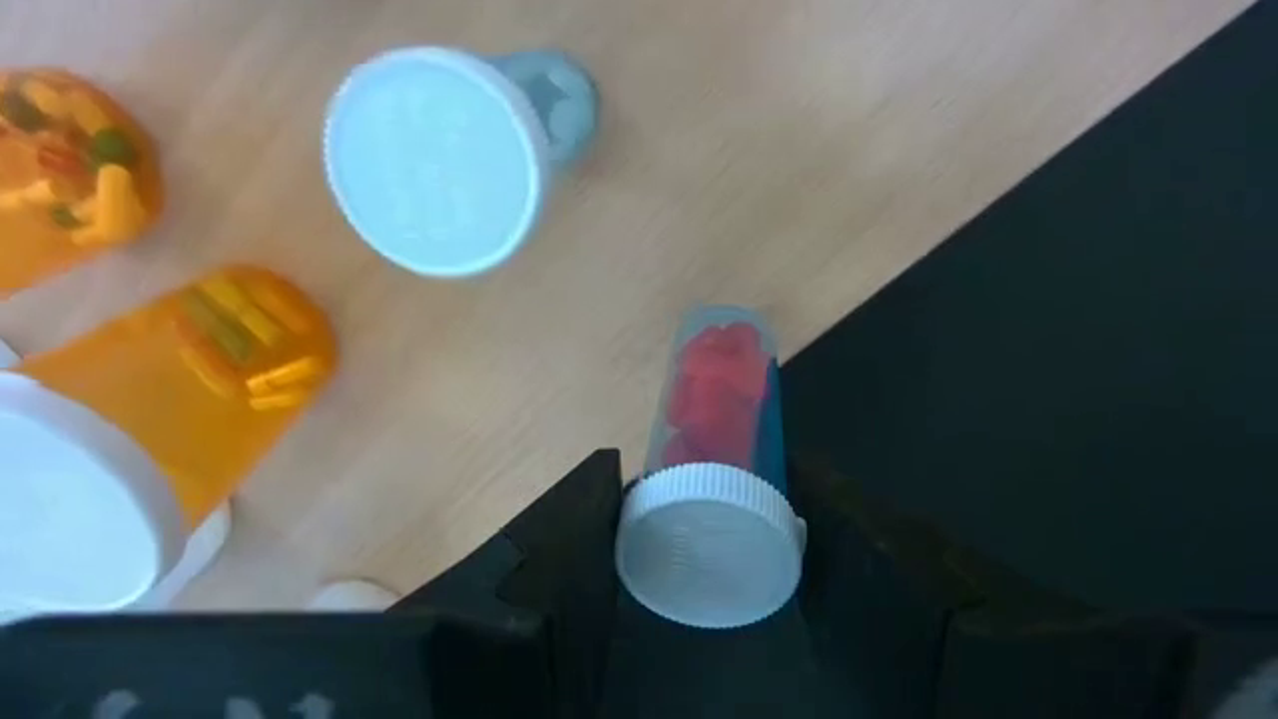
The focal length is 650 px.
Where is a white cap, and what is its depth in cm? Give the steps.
Position in the image: (711, 532)
Endpoints: (617, 532), (801, 558)
Apparent size = √((801 - 617)² + (558 - 532)²) = 186 px
Physical size ≈ 2.5 cm
Depth = focal length × physical size / apparent size = 650 × 2.5 / 186 = 8.7 cm
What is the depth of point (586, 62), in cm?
12.5
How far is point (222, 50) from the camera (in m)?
0.13
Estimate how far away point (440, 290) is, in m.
0.15
